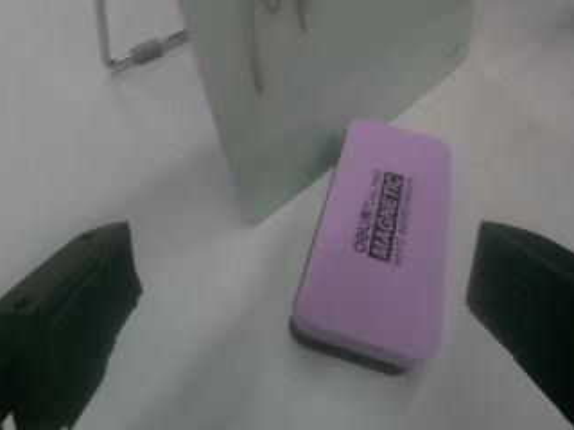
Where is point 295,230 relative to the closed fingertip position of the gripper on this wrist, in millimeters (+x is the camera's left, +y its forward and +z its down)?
(-1, 69, 1)

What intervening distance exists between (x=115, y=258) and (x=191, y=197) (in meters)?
0.106

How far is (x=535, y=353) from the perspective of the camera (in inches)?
2.99

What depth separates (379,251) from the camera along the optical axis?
0.149 meters

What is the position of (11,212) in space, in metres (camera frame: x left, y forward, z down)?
(0.126, 0.168, -0.001)

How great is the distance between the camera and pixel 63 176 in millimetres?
183

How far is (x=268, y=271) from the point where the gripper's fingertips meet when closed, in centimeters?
5.8

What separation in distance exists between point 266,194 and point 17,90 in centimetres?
16.4

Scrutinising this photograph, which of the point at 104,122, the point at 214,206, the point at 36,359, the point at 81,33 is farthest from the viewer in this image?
the point at 81,33

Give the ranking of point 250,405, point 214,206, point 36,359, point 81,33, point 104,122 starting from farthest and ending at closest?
point 81,33 → point 104,122 → point 214,206 → point 250,405 → point 36,359

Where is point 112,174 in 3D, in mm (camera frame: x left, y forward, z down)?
(87, 187, -20)

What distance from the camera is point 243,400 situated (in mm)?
137

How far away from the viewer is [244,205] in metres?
0.171

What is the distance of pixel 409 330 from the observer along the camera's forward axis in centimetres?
13.2

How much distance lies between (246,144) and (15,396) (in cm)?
11.9

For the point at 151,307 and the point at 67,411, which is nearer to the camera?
the point at 67,411

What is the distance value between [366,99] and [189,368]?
0.517 feet

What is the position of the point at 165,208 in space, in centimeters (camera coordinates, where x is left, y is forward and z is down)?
(5.7, 18.0, -0.3)

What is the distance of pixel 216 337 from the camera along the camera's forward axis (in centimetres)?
14.8

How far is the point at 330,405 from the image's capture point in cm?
14.0

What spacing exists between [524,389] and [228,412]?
11.3 centimetres

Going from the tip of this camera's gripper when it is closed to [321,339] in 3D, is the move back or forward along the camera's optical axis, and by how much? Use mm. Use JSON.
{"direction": "forward", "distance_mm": 22}

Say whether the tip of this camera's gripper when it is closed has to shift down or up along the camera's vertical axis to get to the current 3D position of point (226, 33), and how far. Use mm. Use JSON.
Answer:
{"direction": "up", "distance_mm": 70}

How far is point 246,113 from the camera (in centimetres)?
15.3

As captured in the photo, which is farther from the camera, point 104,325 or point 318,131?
point 318,131

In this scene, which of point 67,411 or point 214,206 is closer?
point 67,411
